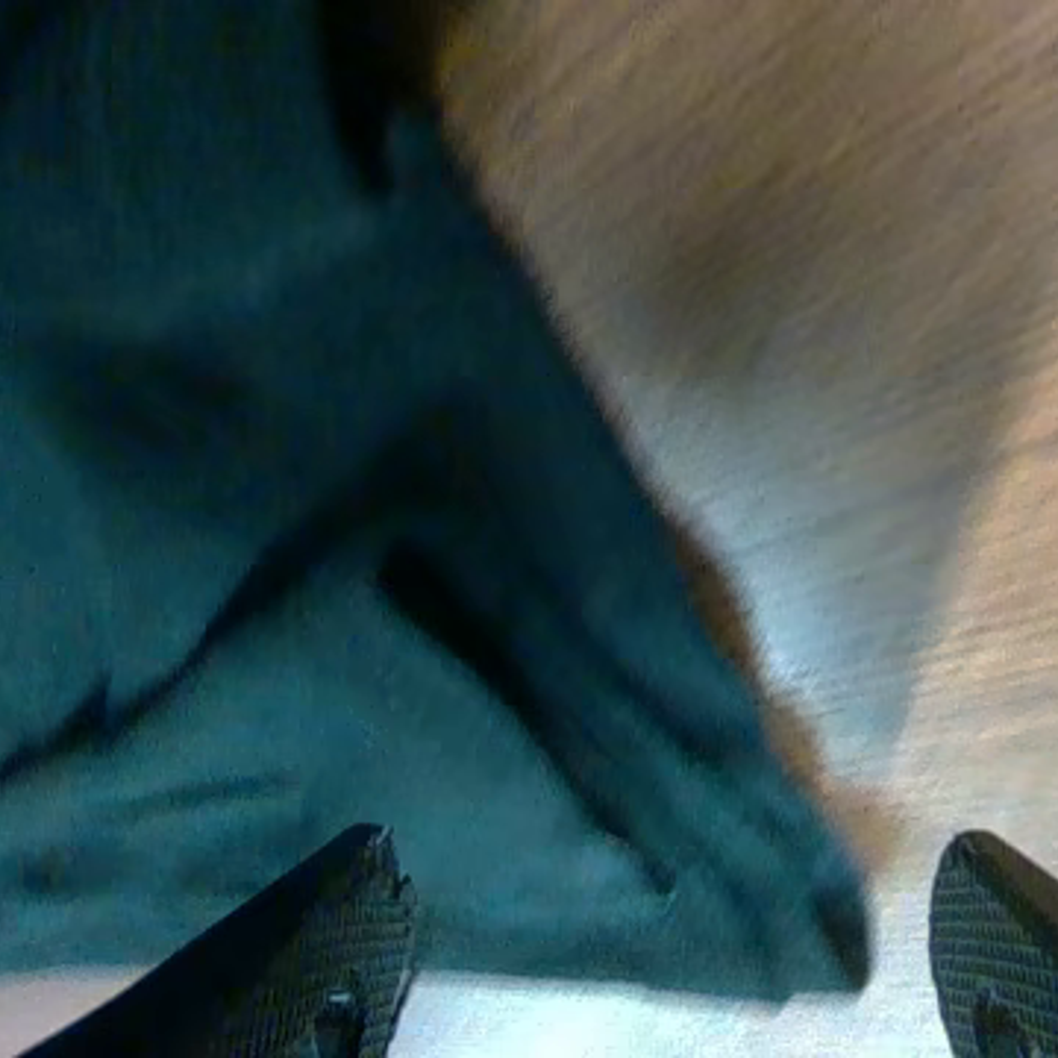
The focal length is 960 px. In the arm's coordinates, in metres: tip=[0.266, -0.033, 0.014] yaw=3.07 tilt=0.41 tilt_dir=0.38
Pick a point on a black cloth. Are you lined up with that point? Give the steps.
Black cloth: pixel (151, 409)
Spot straight below the gripper: (748, 700)
Gap right in the picture ~ -0.076 m
Gap up in the picture ~ 0.028 m
Picture right, in the arm's axes = (cos(yaw), sin(yaw)) = (cos(3.07), sin(3.07)) = (-0.997, 0.072)
Picture up, in the arm's axes = (-sin(yaw), cos(yaw)) = (-0.072, -0.997)
Move = gap right * picture right + gap up * picture up = -0.076 * (-0.997, 0.072) + 0.028 * (-0.072, -0.997) = (0.074, -0.033) m
Target = tip + move = (0.266, -0.033) + (0.074, -0.033) = (0.340, -0.066) m
Distance to move = sqrt(0.074**2 + (-0.033)**2) = 0.081 m
Lined up (within 0.02 m)? 0.081 >= 0.02, so no
